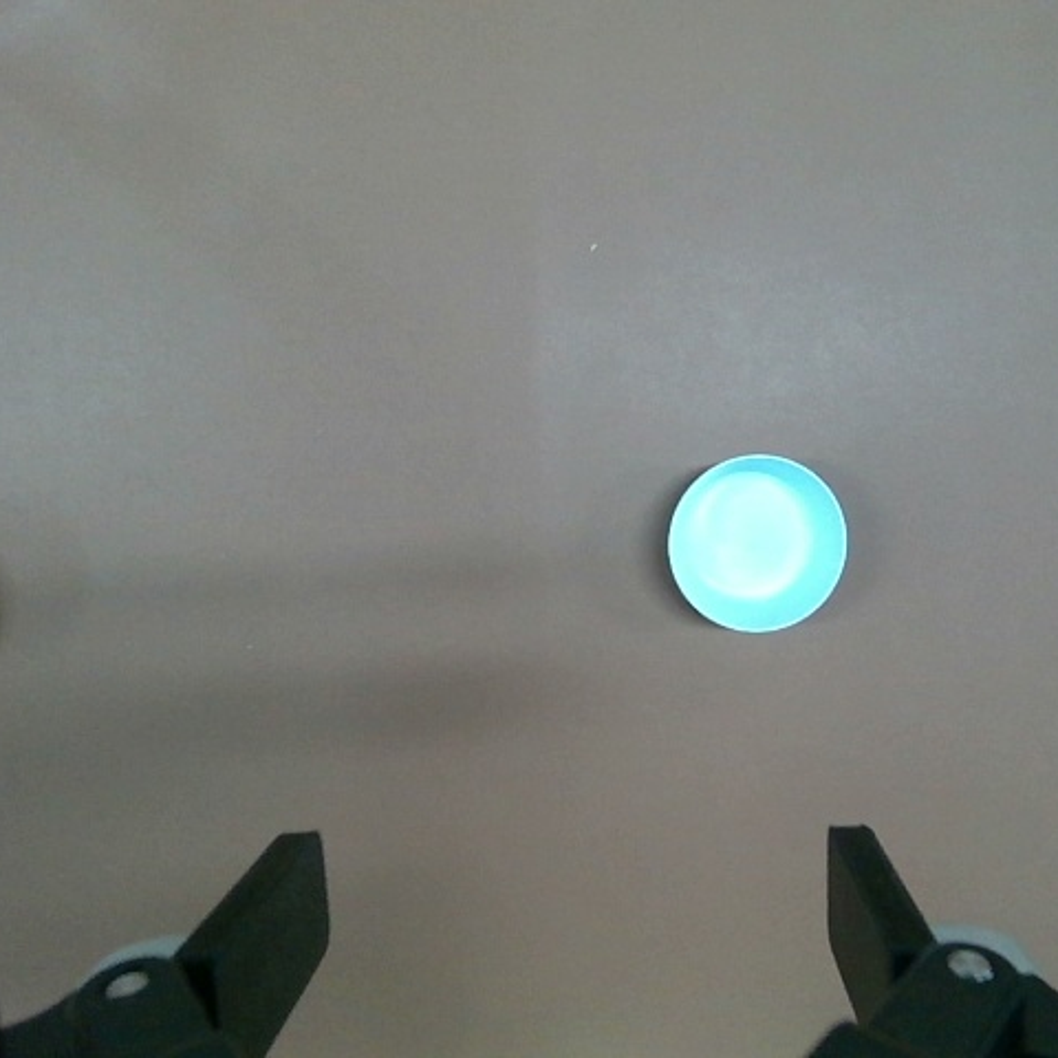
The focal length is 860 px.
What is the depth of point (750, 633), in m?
0.624
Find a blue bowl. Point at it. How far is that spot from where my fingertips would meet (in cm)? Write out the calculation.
Where the fingertips would meet: at (577, 843), depth ≈ 16.4 cm
Blue bowl: at (757, 534), depth ≈ 60.7 cm
Ahead = object depth - fingertip depth = 60.7 - 16.4 = 44.3 cm
Right of the fingertips ≈ 9.8 cm
Down from the fingertips ≈ -5.8 cm
Distance = √(ahead² + right² + down²) = √(44.3² + 9.8² + (-5.8)²) = 45.7 cm
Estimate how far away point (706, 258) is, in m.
0.597
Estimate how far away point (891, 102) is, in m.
0.588
